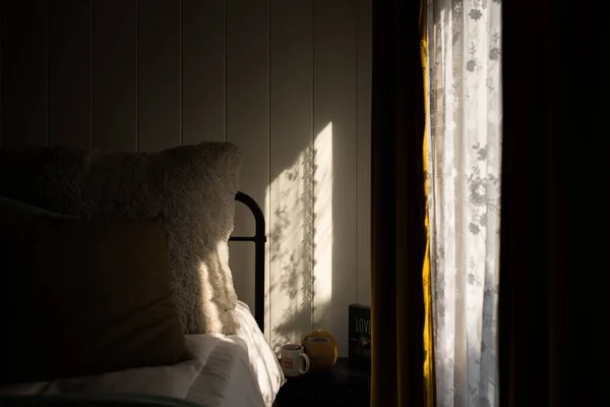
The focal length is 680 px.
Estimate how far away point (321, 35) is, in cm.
227.3
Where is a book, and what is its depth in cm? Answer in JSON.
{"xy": [359, 336], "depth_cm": 214.0}
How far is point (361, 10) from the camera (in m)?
2.27
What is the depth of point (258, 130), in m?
2.27
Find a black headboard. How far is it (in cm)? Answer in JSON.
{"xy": [257, 254], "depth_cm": 215.5}
